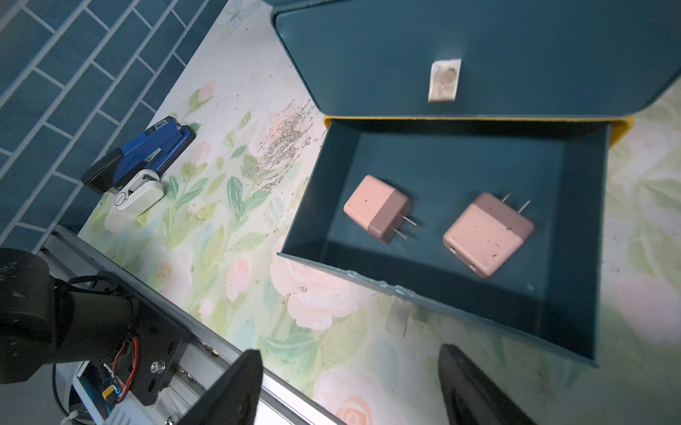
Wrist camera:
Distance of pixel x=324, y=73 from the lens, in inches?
6.0 inches
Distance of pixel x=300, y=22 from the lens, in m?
0.126 metres
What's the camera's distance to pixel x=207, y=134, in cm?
38.1 centimetres
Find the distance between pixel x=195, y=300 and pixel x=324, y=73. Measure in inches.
10.4 inches
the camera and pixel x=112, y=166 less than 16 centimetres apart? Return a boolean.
False
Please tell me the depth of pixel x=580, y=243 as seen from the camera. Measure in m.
0.141 metres
